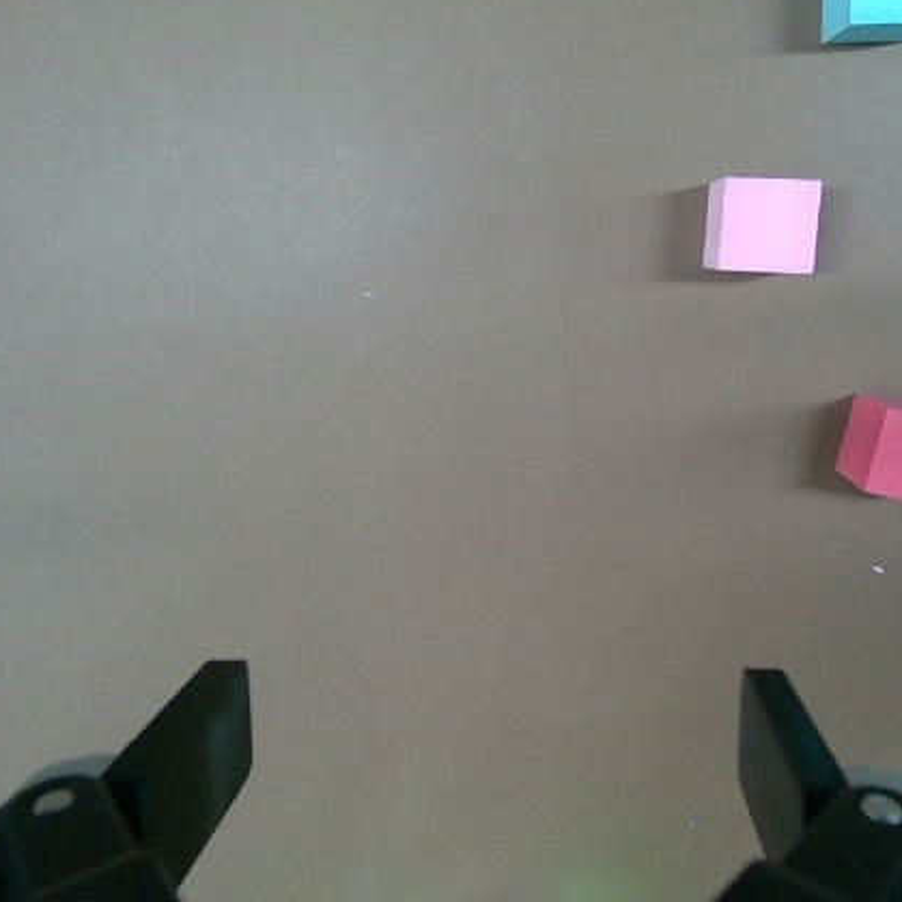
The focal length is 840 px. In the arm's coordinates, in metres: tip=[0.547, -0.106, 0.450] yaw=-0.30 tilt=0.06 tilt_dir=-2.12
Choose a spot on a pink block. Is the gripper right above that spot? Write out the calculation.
Pink block: at (765, 218)
Going straight down, the gripper lands at: (545, 387)
Offset right in the image ≈ 0.144 m
Offset up in the image ≈ 0.116 m
Image right, in the arm's axes = (cos(yaw), sin(yaw)) = (cos(-0.30), sin(-0.30)) = (0.955, -0.296)
Image up, in the arm's axes = (-sin(yaw), cos(yaw)) = (0.296, 0.955)
Move = offset right · image right + offset up · image up = 0.144 · (0.955, -0.296) + 0.116 · (0.296, 0.955) = (0.172, 0.068) m
New position = tip + move = (0.547, -0.106) + (0.172, 0.068) = (0.719, -0.038) m
Length of the move = √(0.172² + 0.068²) = 0.185 m
Lined up (within 0.02 m)? 0.185 ≥ 0.02, so no
